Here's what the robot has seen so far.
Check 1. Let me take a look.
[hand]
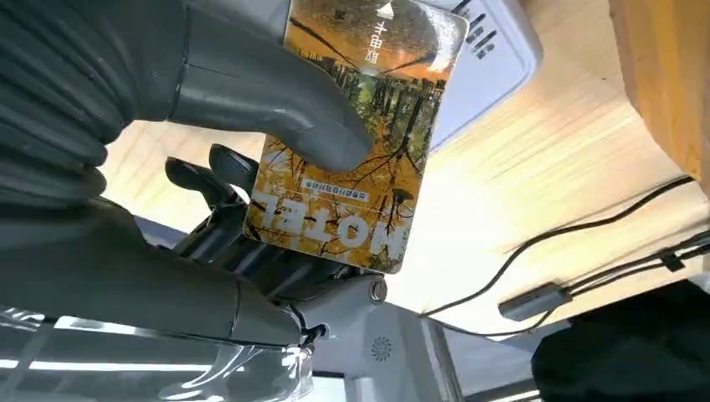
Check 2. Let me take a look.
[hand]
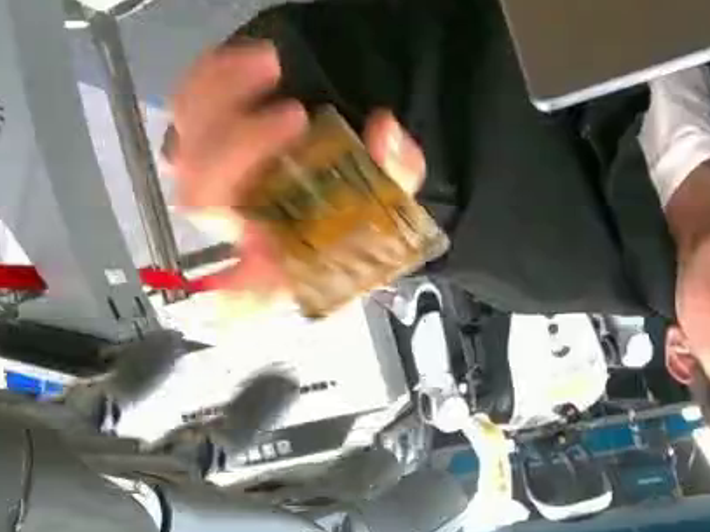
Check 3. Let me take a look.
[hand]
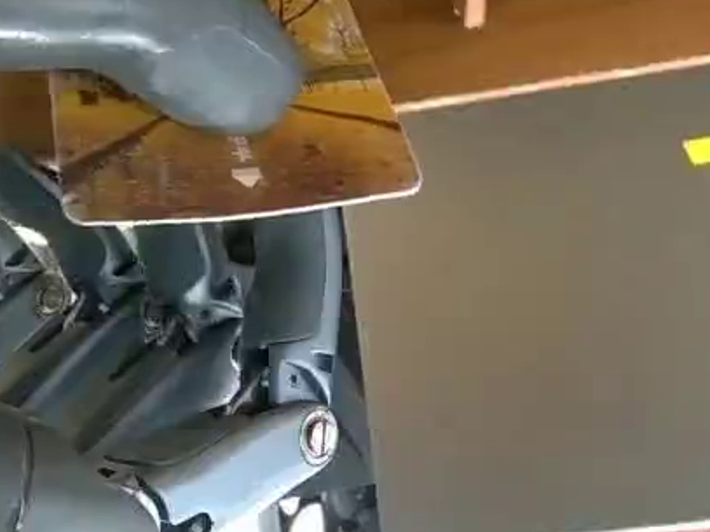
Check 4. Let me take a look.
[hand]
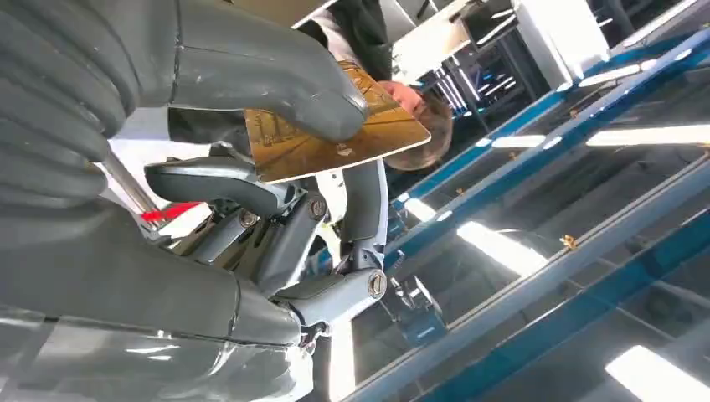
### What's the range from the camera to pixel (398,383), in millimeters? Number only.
2351

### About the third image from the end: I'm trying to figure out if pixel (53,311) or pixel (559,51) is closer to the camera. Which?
pixel (559,51)

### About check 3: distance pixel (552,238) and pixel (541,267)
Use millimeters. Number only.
14

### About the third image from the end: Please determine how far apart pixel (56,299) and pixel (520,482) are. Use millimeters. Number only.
1337

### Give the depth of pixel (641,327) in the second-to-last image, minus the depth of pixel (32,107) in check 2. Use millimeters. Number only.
-1045

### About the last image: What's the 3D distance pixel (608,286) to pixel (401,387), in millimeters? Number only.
1370

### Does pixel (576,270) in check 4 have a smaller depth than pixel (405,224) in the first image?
no

